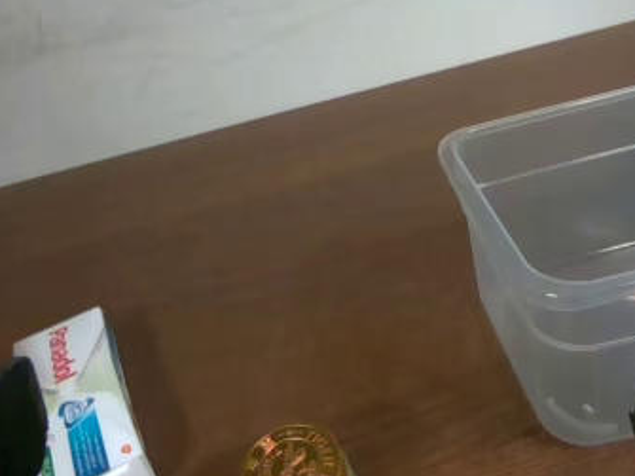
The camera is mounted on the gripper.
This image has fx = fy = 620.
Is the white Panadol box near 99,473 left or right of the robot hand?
Left.
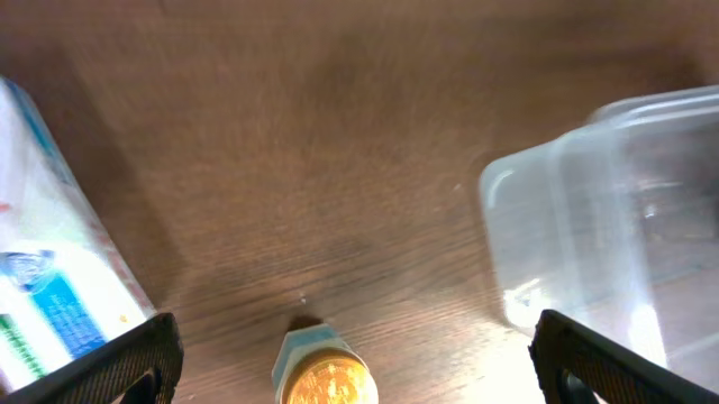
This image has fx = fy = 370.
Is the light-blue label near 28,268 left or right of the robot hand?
Left.
